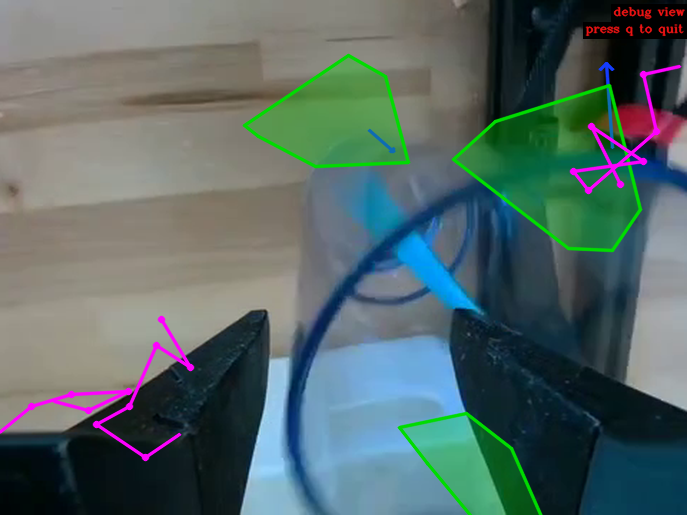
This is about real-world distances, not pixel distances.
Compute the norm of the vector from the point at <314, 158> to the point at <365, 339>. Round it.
Estimated: 0.09 meters.
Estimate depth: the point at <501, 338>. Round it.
Depth: 0.09 meters.
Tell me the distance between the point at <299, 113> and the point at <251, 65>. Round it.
My estimate is 0.03 meters.
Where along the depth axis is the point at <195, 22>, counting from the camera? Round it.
I'd estimate 0.19 meters.
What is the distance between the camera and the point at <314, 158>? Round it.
Looks like 0.21 meters.
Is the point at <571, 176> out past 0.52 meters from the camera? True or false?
False.
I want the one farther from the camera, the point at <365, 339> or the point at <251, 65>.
The point at <365, 339> is deeper.
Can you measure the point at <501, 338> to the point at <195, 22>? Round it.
It's about 0.17 meters.
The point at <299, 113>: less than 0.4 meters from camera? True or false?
True.
